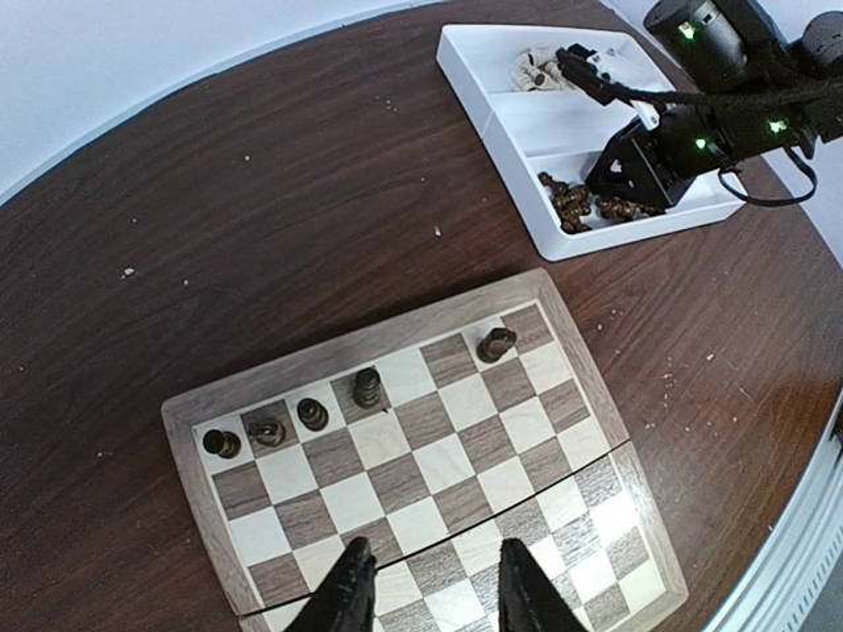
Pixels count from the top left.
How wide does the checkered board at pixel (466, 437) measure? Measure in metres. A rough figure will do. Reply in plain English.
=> The real width of the checkered board at pixel (466, 437) is roughly 0.14 metres.
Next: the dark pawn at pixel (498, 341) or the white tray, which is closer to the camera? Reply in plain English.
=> Comparing the dark pawn at pixel (498, 341) and the white tray, the smaller distance from the camera belongs to the dark pawn.
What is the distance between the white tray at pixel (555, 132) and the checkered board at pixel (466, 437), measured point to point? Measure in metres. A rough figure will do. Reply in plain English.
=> As the crow flies, the white tray at pixel (555, 132) to the checkered board at pixel (466, 437) is 0.31 metres.
